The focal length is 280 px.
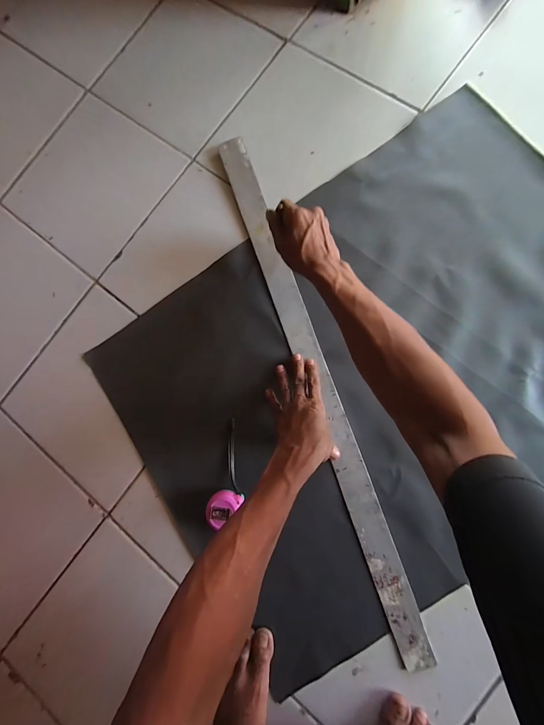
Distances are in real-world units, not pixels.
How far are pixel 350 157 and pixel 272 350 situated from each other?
37.8 centimetres

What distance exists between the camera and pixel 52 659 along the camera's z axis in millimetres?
459

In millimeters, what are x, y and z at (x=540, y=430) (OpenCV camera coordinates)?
(401, 102, 411)

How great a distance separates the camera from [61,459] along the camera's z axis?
1.620 feet

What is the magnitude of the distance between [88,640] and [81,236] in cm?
71.7

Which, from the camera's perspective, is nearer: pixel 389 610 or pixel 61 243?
pixel 389 610

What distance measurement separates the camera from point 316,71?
515mm

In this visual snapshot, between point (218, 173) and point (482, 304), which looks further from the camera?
point (218, 173)

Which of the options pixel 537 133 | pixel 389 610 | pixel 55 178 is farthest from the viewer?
pixel 55 178

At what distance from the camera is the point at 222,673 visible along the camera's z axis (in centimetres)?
21.4

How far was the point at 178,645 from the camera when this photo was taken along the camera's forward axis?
207 millimetres

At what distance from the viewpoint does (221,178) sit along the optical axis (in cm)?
51.3

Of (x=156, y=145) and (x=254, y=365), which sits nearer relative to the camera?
(x=254, y=365)

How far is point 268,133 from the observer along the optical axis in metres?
0.513

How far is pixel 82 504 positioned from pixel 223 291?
17.65 inches

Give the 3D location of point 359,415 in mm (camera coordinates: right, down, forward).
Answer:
(141, 85, 444)

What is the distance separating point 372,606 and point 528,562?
0.344 m

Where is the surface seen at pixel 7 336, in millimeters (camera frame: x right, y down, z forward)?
(-495, -50, 517)

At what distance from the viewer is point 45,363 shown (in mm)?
515

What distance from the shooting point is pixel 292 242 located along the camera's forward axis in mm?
377

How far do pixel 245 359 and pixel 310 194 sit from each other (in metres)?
0.314

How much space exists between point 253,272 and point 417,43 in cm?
51.3

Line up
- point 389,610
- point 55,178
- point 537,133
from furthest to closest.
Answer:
point 55,178, point 537,133, point 389,610
